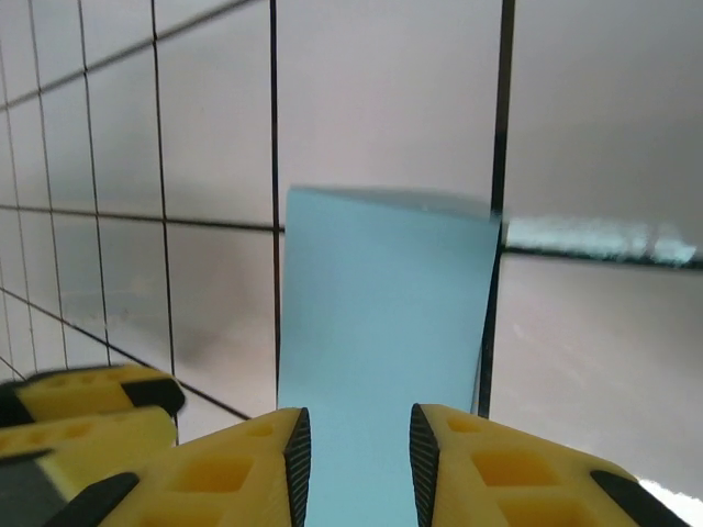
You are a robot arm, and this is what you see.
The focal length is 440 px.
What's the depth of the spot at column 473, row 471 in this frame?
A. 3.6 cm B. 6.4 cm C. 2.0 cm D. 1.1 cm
B

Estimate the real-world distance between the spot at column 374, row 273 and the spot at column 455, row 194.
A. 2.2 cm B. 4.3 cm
B

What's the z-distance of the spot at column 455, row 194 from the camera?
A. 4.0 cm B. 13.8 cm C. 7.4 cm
B

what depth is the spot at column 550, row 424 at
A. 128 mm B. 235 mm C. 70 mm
A

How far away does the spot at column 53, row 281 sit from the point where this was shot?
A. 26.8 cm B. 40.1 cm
B

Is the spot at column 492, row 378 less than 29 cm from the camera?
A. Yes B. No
A

